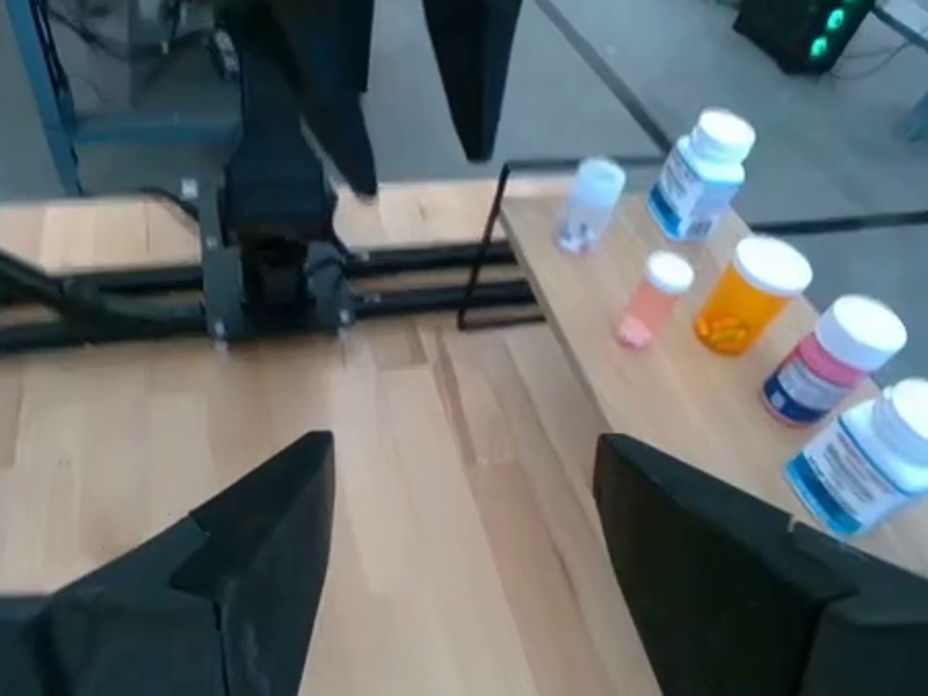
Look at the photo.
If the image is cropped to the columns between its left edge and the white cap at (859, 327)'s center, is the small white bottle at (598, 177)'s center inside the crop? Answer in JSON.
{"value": "yes"}
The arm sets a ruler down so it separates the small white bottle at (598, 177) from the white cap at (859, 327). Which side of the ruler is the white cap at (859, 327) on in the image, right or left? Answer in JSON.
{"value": "right"}
